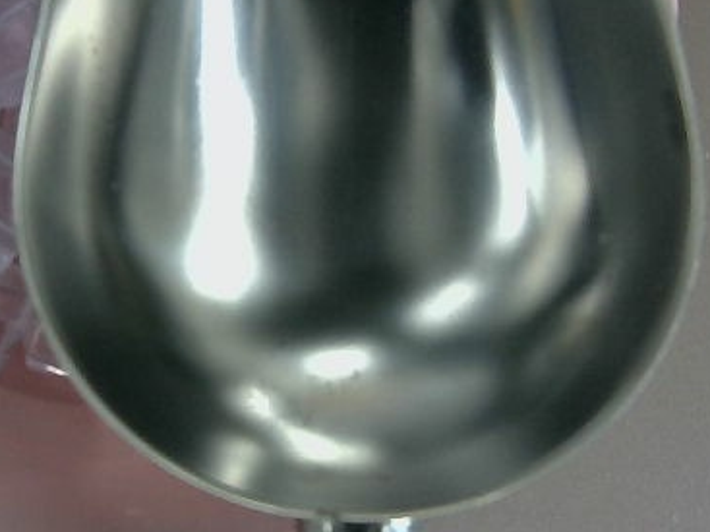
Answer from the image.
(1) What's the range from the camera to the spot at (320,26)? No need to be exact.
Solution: roughly 5 inches
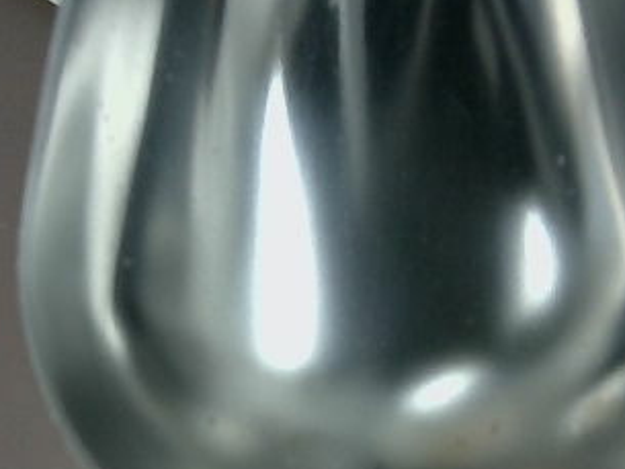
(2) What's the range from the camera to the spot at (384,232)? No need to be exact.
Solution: roughly 6 inches
